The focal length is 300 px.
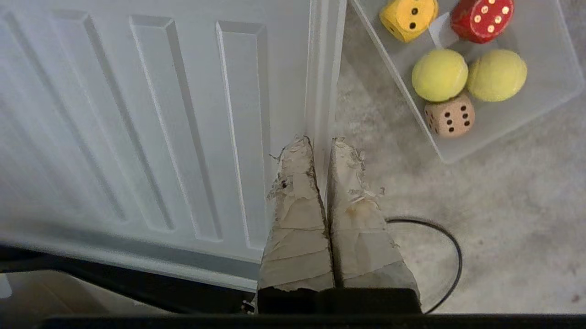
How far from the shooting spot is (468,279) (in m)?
0.56

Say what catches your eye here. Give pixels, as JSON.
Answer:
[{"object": "clear box", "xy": [545, 98]}]

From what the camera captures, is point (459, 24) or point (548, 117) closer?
point (459, 24)

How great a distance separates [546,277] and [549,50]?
431 mm

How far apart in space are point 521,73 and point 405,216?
26.2 centimetres

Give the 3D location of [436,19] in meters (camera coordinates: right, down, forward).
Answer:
(0.187, -0.193, 0.383)

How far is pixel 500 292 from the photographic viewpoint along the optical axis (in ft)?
1.89

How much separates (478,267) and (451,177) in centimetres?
20.9

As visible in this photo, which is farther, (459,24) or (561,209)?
(561,209)

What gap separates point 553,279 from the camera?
564 mm

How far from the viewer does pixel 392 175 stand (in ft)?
1.54

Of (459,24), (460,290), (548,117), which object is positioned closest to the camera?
(459,24)

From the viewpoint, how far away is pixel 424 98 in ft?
1.37

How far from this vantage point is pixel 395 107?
0.43 meters

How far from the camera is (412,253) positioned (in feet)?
1.74

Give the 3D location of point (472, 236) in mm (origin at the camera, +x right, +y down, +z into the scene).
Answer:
(316, 127, 516)

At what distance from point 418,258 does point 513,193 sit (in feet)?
0.63

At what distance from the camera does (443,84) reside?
36.3 centimetres
